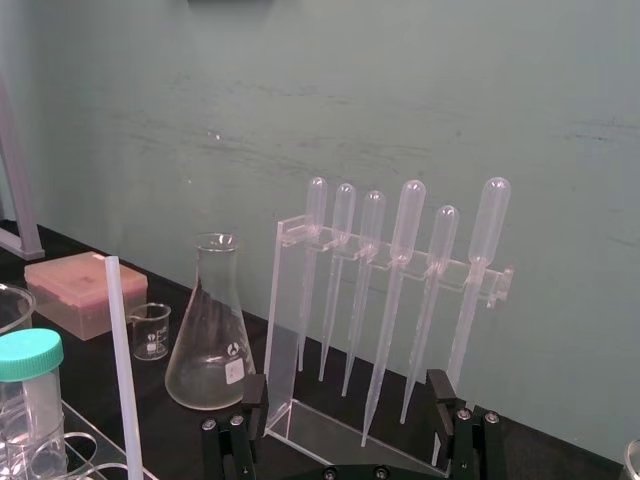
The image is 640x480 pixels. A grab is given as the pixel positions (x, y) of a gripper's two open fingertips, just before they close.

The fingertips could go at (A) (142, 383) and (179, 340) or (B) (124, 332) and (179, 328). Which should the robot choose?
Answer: B

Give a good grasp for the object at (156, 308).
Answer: [[120, 338], [181, 332]]

